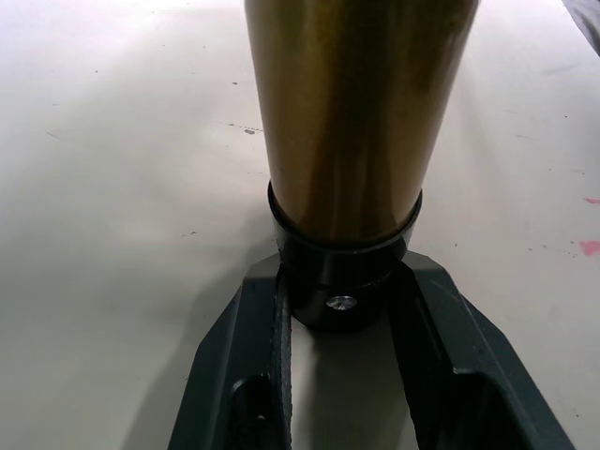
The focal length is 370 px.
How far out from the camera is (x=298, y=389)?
3.38 inches

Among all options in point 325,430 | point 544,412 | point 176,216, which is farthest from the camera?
point 176,216

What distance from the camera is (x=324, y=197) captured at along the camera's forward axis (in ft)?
0.198

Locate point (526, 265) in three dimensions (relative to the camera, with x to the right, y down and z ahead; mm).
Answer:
(67, 12, 108)

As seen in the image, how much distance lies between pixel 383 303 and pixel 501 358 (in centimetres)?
3.1

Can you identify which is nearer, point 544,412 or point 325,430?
point 544,412

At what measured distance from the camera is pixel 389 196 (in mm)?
61

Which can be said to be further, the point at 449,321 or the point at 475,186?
the point at 475,186

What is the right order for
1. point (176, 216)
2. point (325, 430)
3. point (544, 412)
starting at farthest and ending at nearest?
point (176, 216)
point (325, 430)
point (544, 412)

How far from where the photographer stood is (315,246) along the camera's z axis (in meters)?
0.068

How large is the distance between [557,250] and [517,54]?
0.422 feet

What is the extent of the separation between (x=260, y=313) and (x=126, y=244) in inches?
2.57

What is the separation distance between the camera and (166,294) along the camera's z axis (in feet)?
0.335

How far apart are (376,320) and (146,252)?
6.9 centimetres

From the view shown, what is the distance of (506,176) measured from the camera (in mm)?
132

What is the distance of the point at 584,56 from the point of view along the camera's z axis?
188 mm

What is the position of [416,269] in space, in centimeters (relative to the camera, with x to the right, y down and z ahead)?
(2.4, 0.9, 7.6)

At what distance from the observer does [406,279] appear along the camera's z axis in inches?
3.02

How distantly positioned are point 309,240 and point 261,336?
0.019 m

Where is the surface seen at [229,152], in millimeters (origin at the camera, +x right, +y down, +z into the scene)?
(-26, -27, 137)

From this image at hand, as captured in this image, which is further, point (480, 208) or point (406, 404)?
point (480, 208)

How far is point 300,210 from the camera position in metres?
0.065
